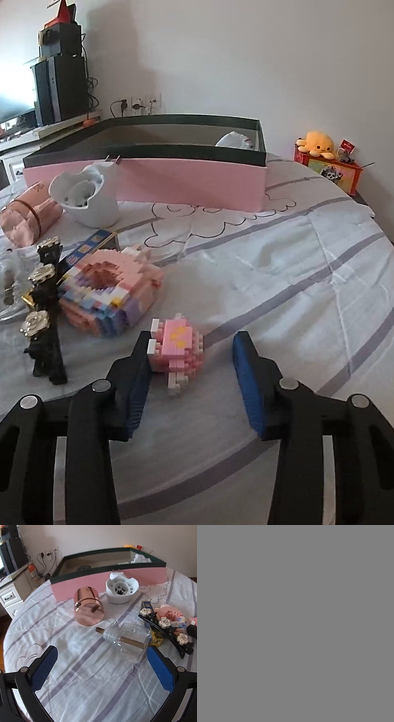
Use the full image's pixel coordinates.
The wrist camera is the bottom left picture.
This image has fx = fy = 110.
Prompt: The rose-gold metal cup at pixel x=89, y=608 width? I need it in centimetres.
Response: 4.0

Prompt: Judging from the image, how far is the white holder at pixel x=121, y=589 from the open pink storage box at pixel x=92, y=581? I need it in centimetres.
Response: 6.5

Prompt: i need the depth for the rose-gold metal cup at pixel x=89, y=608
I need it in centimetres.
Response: 15.2

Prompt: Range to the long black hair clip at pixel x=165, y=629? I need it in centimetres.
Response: 11.6

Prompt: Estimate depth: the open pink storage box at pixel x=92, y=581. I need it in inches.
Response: 8.5

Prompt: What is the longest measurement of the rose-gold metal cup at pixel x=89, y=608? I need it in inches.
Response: 2.6

